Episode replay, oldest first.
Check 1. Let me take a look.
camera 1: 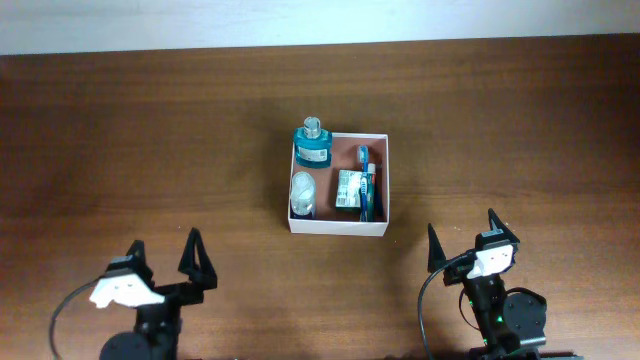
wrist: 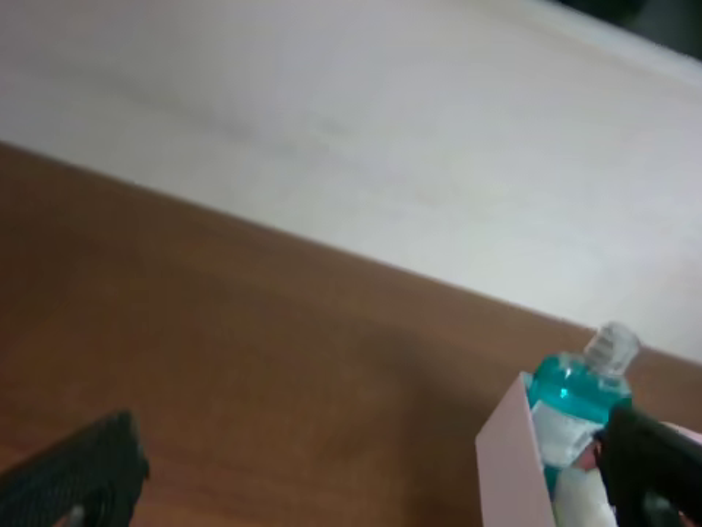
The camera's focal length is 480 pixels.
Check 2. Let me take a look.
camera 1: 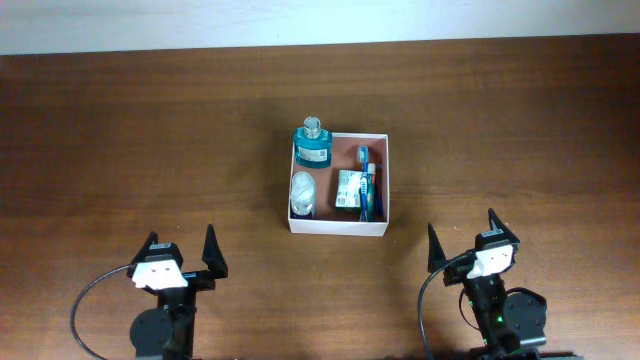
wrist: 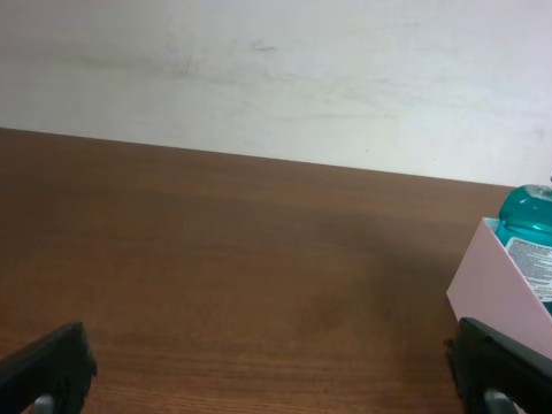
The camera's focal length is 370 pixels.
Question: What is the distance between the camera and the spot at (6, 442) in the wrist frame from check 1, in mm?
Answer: 325 millimetres

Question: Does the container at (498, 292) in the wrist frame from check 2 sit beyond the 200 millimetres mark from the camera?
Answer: yes

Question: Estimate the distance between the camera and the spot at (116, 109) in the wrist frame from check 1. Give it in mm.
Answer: 631 millimetres

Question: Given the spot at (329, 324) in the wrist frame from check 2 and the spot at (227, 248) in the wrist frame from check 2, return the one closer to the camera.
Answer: the spot at (329, 324) in the wrist frame from check 2

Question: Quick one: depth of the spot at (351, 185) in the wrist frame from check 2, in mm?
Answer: 567 millimetres

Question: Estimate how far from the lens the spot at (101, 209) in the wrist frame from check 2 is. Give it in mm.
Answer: 437 millimetres

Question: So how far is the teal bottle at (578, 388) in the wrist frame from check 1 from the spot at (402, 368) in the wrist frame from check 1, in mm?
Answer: 193 millimetres

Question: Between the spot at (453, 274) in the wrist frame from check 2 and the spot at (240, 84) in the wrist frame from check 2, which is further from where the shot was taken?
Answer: the spot at (240, 84) in the wrist frame from check 2

